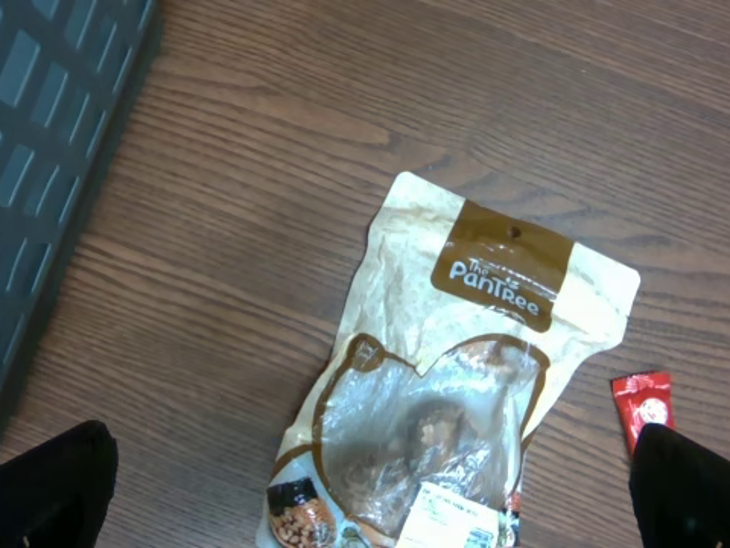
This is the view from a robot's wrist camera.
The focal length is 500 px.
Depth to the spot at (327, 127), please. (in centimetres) 30.5 centimetres
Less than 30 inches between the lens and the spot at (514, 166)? Yes
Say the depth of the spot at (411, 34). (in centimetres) 31.3 centimetres
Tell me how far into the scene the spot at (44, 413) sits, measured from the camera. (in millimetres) 283 millimetres
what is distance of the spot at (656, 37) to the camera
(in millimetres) 319 millimetres
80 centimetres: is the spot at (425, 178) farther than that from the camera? No
